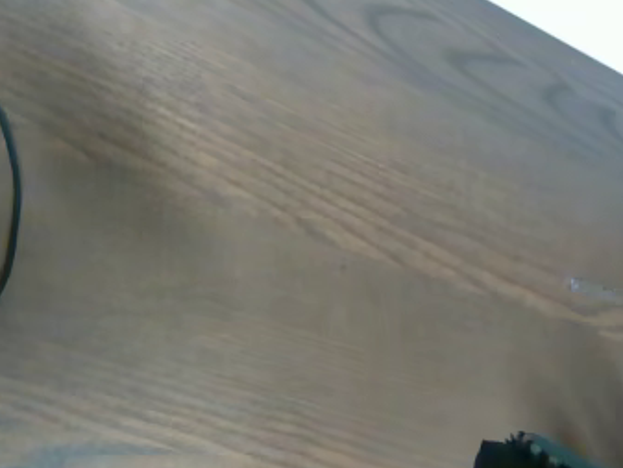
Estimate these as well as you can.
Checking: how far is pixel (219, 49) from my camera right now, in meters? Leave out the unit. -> 0.496
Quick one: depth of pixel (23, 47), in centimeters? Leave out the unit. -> 40.3
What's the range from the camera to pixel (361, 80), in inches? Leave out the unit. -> 22.6
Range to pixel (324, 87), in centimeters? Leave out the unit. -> 54.6
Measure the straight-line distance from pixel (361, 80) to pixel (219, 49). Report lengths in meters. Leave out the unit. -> 0.143
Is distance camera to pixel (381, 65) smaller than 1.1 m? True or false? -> true
